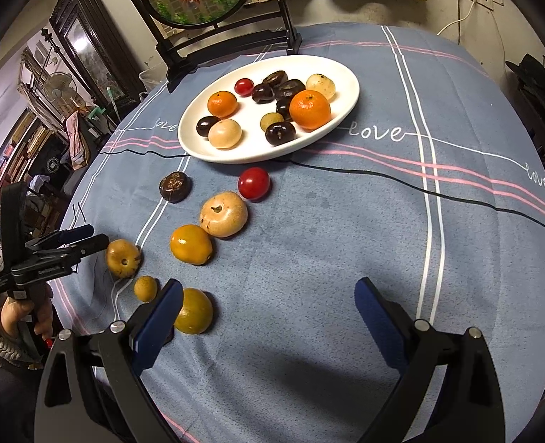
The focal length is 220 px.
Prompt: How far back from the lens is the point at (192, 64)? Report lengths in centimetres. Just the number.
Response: 46.5

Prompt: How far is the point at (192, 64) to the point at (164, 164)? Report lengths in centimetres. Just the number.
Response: 39.2

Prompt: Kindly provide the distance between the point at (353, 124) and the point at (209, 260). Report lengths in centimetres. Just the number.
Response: 21.8

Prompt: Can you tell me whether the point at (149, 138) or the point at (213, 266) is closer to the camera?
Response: point at (213, 266)

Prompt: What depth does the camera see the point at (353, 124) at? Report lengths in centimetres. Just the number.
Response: 22.6

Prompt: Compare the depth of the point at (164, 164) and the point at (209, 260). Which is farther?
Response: point at (164, 164)

